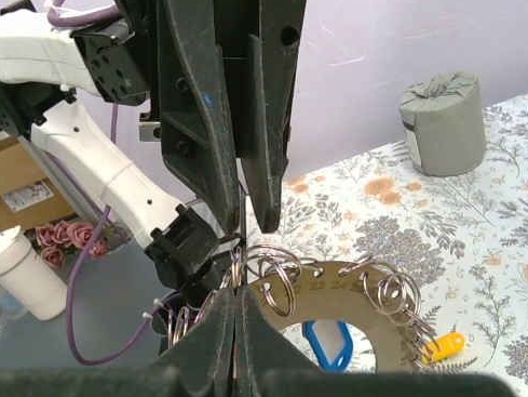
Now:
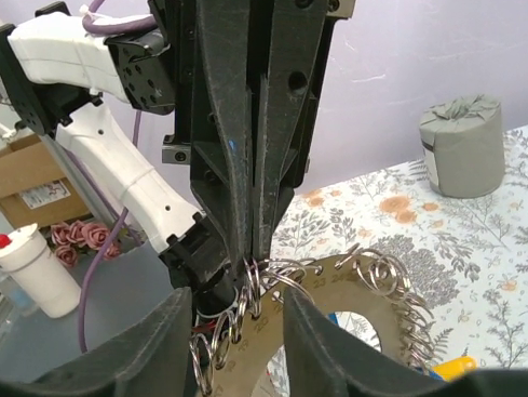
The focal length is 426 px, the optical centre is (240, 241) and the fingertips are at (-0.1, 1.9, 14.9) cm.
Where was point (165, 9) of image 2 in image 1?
out of view
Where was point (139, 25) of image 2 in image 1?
[104, 15]
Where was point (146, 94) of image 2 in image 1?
[116, 85]
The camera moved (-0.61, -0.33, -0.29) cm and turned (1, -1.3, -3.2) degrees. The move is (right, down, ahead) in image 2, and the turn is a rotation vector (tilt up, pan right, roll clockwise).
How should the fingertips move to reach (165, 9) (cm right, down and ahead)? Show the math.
In image 1: out of view, so can't triangulate
Estimated depth ≈ 25.8 cm
Right of the camera ≈ -4.6 cm
Down from the camera ≈ -14.2 cm
From the fingertips = (right, down, depth) - fingertips = (-4.6, -14.2, 25.8) - (-0.1, 1.9, 14.9) = (-4.5, -16.1, 10.9) cm
Between the fingers? no
